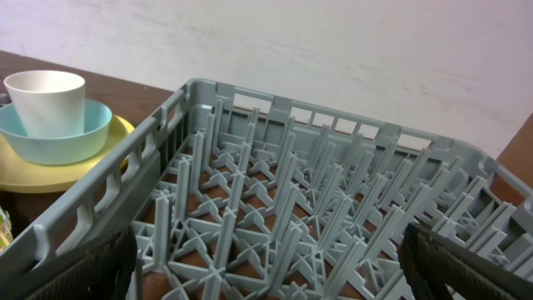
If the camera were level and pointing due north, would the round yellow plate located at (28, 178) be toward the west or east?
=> west
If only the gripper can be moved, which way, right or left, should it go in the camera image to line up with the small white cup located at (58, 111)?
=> left
